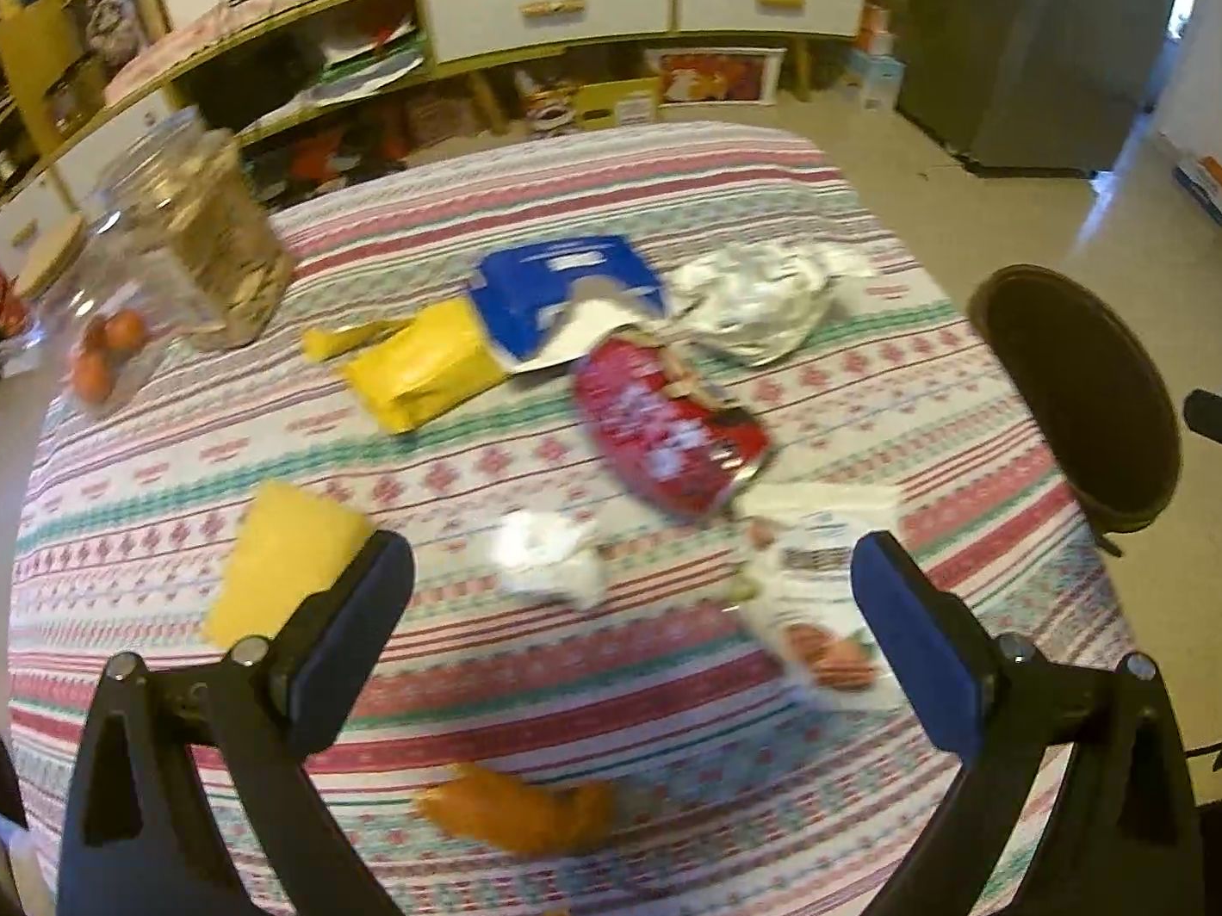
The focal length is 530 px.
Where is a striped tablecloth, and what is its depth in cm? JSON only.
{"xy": [499, 708], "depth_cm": 17.7}
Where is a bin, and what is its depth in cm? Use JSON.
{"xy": [1080, 394], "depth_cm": 40.6}
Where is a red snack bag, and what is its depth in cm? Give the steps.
Location: (667, 429)
Edges: (579, 361), (739, 493)
Span in pixels = sqrt((739 - 579)^2 + (493 - 361)^2) = 207 px
Real span ≈ 8.5 cm
Distance from the camera = focal length * real span / span in pixels = 530 * 8.5 / 207 = 21.8 cm
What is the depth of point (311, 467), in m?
0.231
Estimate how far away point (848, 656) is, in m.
0.176
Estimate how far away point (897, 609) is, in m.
0.084
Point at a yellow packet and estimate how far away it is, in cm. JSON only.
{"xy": [420, 373], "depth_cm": 24.6}
